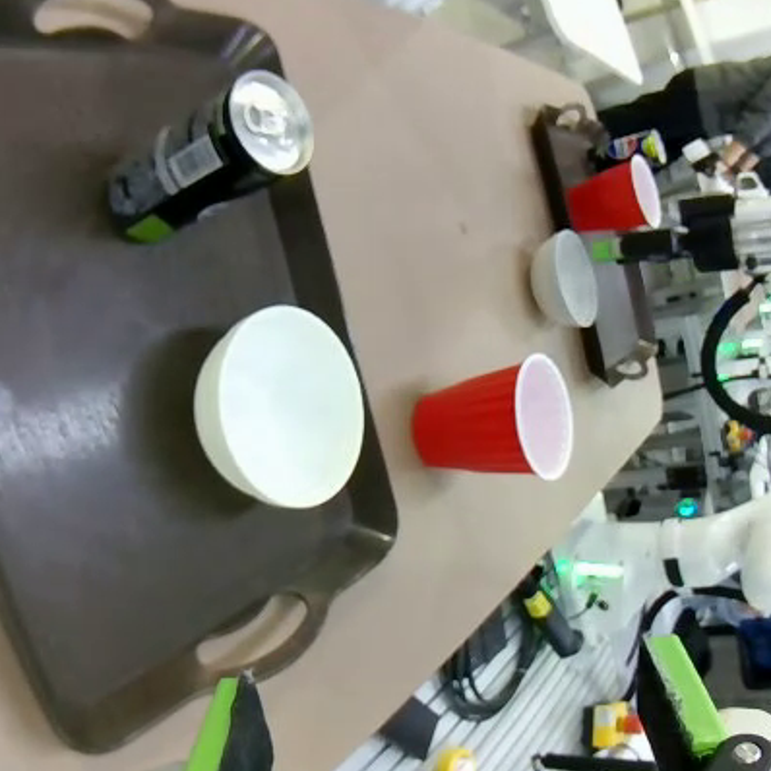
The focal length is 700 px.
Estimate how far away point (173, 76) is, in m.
0.398
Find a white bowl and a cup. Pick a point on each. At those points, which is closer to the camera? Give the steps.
White bowl: pixel (277, 390), depth ~ 37.9 cm
Cup: pixel (506, 419), depth ~ 50.6 cm
Comparison: 37.9 < 50.6
Closer: white bowl
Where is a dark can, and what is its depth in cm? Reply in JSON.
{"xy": [248, 138], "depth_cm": 29.2}
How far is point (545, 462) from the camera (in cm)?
54.4
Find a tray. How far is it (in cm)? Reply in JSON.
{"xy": [66, 336], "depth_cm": 32.5}
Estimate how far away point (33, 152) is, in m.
0.314
